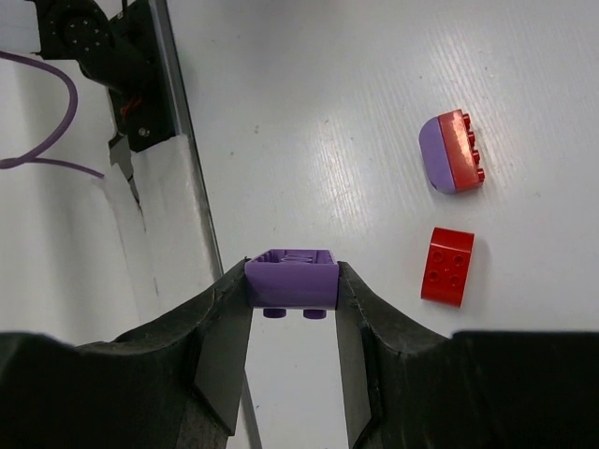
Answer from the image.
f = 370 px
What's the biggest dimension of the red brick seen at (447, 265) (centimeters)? It's 5.9 cm long.
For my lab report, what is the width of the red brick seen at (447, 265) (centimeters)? That'd be about 3.2 cm.
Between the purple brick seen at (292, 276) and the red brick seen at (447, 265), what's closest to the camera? Closer: the purple brick
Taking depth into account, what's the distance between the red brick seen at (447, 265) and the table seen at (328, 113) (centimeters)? roughly 19.2 cm
